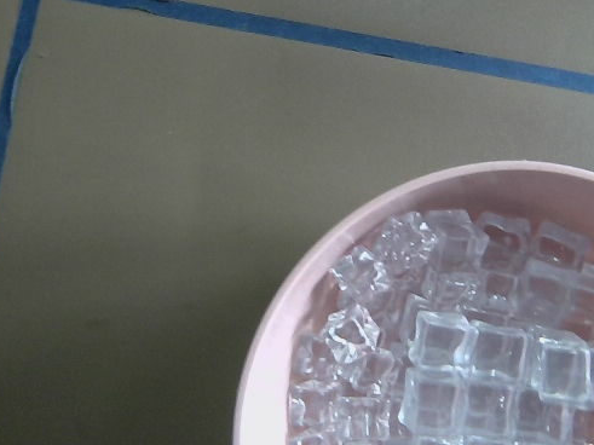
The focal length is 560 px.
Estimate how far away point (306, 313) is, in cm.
24.6
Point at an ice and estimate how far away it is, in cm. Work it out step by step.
Location: (433, 405)
Endpoints: (430, 435), (437, 370)
Size in pixels = √((437 − 430)² + (435 − 370)²) = 65 px
Real size ≈ 2.8 cm
Depth = focal length × real size / size in pixels = 560 × 2.8 / 65 = 24.1 cm
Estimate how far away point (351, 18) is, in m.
0.299
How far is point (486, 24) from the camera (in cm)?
30.1
